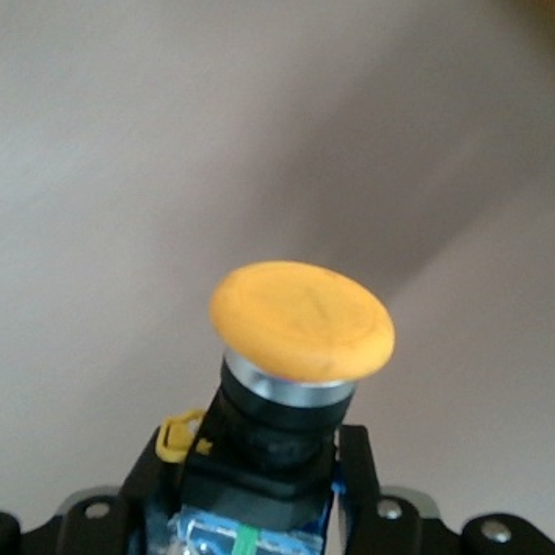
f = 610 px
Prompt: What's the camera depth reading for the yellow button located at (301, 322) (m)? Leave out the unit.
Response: 0.119

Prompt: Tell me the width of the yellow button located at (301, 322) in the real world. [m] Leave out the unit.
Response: 0.036

